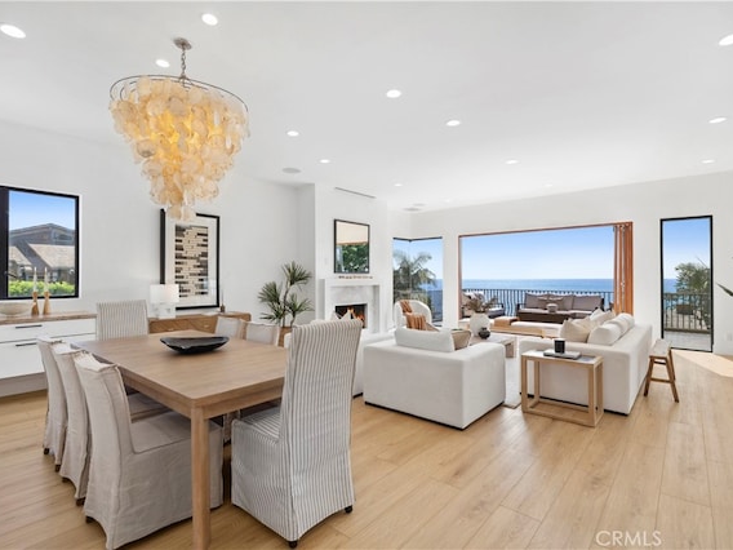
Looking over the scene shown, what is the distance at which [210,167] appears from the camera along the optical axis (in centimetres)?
268

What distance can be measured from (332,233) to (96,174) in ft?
11.8

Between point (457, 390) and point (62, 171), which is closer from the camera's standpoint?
point (457, 390)

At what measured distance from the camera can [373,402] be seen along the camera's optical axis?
12.7 ft

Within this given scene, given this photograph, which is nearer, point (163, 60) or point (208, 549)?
point (208, 549)

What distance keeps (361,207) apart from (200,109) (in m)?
5.34

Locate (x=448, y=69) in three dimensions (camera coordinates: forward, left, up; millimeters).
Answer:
(3087, -633, 1598)

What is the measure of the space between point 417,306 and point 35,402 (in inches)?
220

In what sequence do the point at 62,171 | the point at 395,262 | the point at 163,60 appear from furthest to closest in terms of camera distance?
the point at 395,262 → the point at 62,171 → the point at 163,60

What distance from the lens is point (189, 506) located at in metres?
2.07

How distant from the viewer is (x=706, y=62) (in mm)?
3045

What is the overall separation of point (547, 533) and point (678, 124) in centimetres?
438

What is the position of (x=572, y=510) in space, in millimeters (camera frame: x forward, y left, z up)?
(2189, -1122, -1286)

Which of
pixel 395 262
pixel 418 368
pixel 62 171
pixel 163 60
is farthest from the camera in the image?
pixel 395 262

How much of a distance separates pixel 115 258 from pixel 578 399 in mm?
5371

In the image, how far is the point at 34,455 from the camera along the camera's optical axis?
2.80 m

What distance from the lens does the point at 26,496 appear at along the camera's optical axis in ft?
7.52

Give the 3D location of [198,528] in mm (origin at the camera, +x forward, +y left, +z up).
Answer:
(1774, 766, -1151)

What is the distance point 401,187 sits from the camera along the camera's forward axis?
708 cm

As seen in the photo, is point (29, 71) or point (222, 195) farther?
point (222, 195)

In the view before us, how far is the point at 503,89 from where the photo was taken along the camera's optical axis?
135 inches

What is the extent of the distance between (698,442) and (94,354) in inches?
175

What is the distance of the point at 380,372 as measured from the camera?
3817mm
